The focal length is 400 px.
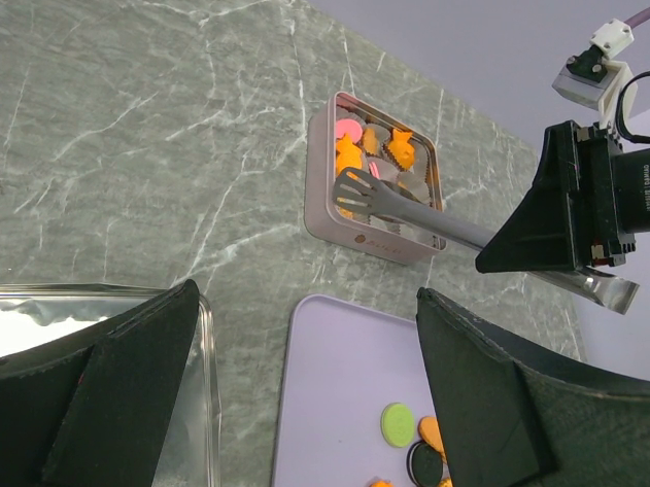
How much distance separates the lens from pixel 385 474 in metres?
0.413

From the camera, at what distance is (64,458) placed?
7.3cm

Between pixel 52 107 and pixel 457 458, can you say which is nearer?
pixel 457 458

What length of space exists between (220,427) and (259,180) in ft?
0.837

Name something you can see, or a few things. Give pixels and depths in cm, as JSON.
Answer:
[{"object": "square pink tin", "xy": [365, 239], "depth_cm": 47.5}]

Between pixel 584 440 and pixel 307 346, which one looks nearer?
pixel 584 440

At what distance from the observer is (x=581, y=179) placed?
0.275 meters

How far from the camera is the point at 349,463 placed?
39.5cm

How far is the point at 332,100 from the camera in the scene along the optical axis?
0.487m

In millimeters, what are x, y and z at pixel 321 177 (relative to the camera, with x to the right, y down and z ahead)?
(-4, -76, 466)

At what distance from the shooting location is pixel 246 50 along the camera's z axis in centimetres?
51.1

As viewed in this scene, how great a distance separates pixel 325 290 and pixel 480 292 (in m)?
0.295

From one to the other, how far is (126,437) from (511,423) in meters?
0.087

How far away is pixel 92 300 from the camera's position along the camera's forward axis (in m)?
0.317

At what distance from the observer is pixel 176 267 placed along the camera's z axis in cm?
36.7

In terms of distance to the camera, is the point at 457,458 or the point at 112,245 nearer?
the point at 457,458

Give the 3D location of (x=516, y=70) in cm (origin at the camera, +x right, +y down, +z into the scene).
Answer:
(35.8, -32.3, 75.1)

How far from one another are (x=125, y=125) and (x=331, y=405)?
34.2 cm
